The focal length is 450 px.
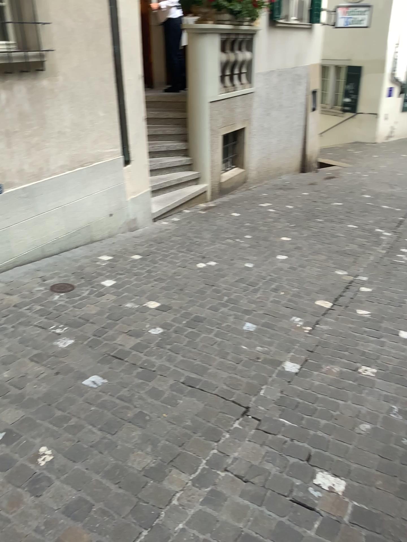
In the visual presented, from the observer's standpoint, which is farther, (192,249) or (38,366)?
(192,249)

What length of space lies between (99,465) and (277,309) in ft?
6.21

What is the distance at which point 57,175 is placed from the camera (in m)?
3.90

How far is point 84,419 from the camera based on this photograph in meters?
2.11

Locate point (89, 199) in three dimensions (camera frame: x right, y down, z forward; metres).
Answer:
(-1.09, -0.63, 4.29)

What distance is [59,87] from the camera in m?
3.71

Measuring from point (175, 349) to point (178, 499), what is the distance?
3.53 feet

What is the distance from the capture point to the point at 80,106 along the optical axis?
3.95m

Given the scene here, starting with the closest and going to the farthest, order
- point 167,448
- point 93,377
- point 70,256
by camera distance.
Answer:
point 167,448 → point 93,377 → point 70,256

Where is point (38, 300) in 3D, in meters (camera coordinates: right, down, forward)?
(-1.17, 0.25, 3.19)

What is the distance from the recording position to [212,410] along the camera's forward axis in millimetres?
2254

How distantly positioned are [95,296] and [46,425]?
1.38 metres

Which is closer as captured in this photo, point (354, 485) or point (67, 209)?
point (354, 485)

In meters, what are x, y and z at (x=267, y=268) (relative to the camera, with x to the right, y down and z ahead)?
(0.60, 0.04, 4.14)

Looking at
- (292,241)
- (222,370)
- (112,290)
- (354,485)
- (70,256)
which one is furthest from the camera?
(292,241)

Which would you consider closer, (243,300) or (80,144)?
(243,300)

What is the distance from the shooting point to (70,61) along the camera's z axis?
148 inches

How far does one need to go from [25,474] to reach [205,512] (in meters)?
0.74

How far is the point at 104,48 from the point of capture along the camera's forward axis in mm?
4059

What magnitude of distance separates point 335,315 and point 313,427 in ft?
4.45

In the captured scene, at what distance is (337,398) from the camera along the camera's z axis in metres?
2.39

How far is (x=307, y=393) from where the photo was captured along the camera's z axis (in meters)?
2.42

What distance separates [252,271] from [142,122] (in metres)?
2.05
